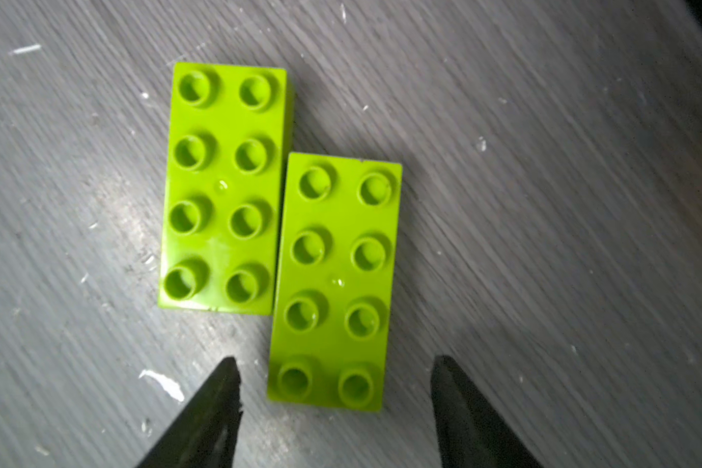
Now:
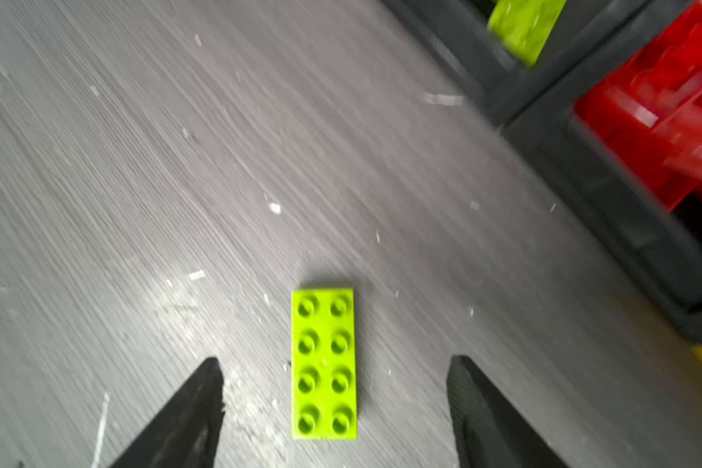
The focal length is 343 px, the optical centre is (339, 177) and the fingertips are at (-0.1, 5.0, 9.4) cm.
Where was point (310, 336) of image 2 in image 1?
[200, 138]
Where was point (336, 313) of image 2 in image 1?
[251, 103]
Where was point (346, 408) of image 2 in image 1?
[255, 263]
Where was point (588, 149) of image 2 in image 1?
out of view
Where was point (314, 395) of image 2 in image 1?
[201, 239]
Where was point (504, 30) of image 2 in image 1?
out of view
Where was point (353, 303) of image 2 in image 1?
[284, 95]
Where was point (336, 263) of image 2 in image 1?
[268, 48]
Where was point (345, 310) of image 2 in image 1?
[267, 100]
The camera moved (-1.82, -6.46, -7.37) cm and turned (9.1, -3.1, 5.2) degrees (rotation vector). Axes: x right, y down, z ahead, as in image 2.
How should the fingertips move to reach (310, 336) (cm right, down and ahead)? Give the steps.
Match in image 1: (200, 138)
Lens distortion: small, but non-square pixels can throw off triangulation
Depth by eye ≈ 16.6 cm
Right of the camera ≈ -1.4 cm
Down from the camera ≈ 7.2 cm
From the fingertips = (right, down, depth) − fingertips = (-1.4, 7.2, 16.6) − (-0.1, 5.0, 9.4) = (-1.3, 2.2, 7.2) cm
Would closing now pinch that exact spot? no
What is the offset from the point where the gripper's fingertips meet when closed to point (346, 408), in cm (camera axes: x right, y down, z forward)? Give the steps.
Match in image 1: (255, 263)
Lens distortion: small, but non-square pixels can throw off triangulation
Depth by eye ≈ 16.2 cm
Right of the camera ≈ 0.4 cm
Down from the camera ≈ 10.2 cm
From the fingertips = (right, down, depth) − fingertips = (0.4, 10.2, 16.2) − (-0.1, 5.0, 9.4) = (0.5, 5.2, 6.8) cm
Would closing now pinch that exact spot? no
